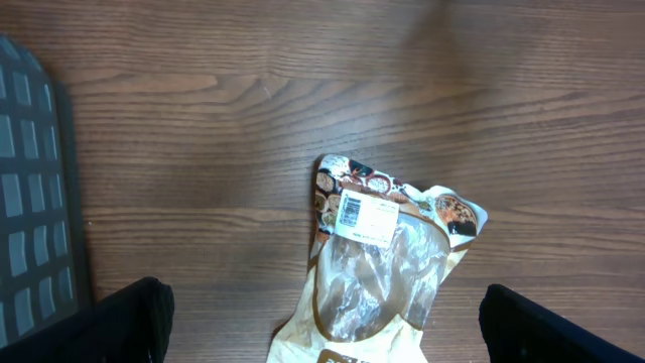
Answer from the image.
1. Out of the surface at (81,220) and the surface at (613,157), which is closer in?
surface at (81,220)
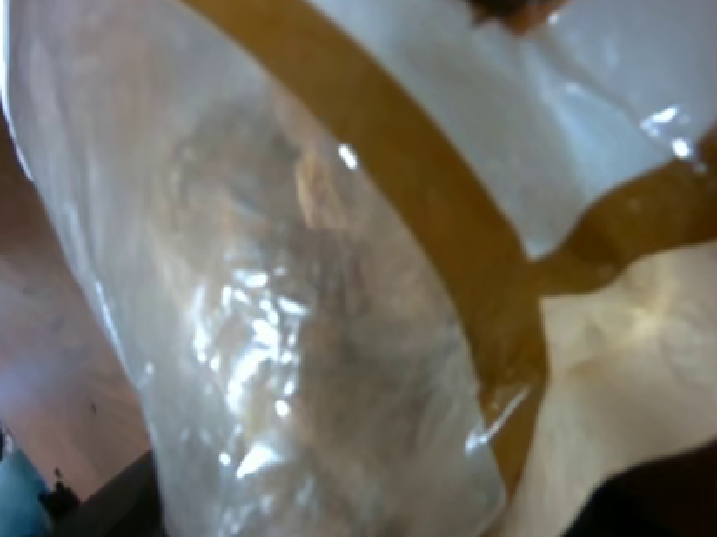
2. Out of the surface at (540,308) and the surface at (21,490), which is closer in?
surface at (540,308)
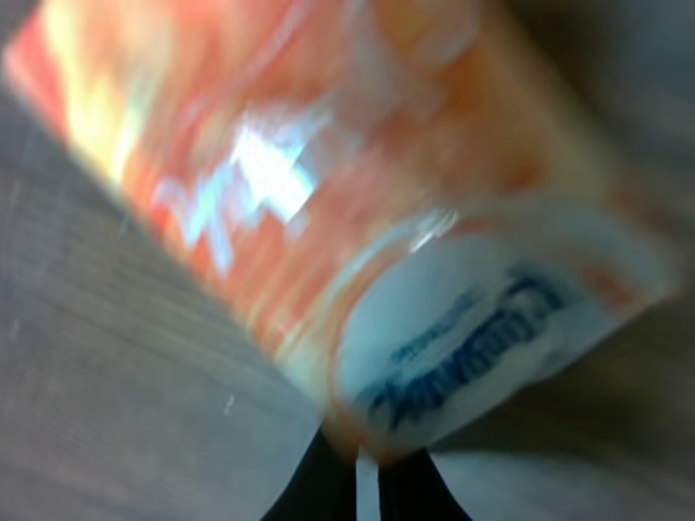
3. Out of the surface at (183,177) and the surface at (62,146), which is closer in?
surface at (183,177)
